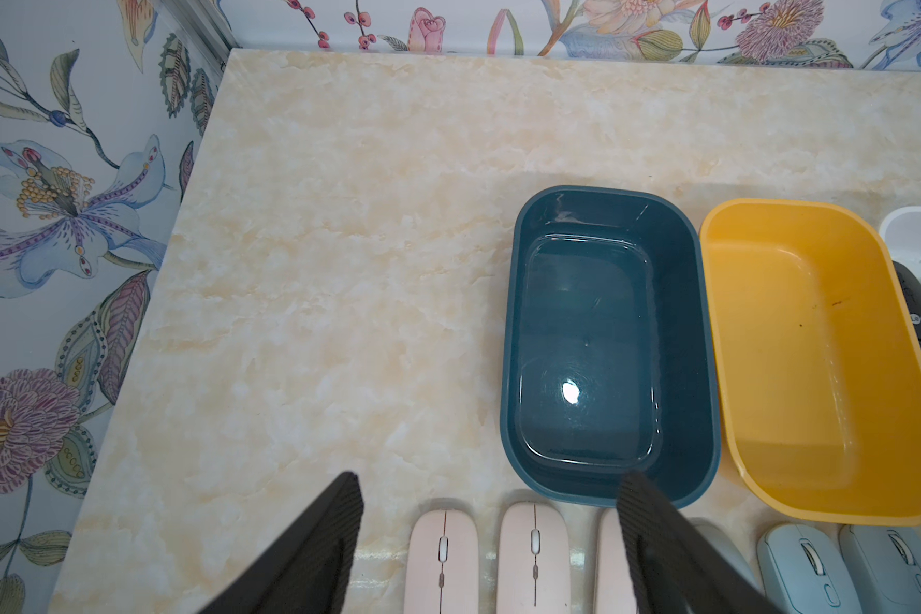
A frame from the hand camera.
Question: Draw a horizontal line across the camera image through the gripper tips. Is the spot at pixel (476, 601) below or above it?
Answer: In the camera image, the spot at pixel (476, 601) is below the gripper tips.

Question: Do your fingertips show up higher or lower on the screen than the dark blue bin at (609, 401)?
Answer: The fingertips are lower in the shot.

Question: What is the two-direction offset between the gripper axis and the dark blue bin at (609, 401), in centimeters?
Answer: You'd move 10.8 centimeters right and 14.0 centimeters down.

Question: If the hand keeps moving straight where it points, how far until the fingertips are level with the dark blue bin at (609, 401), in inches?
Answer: 7.3 inches along the approach axis.

